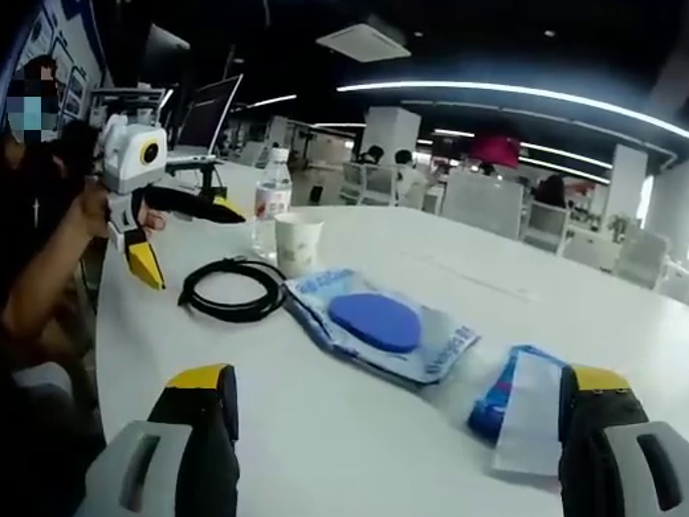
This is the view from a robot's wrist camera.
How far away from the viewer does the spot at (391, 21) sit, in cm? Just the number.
240.2
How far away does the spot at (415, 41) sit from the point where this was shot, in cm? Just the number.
273.3
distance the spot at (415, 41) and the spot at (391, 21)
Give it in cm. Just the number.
49.8
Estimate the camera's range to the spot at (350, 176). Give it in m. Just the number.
3.539
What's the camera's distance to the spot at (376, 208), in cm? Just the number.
110.8
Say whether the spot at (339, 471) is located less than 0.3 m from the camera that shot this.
Yes.
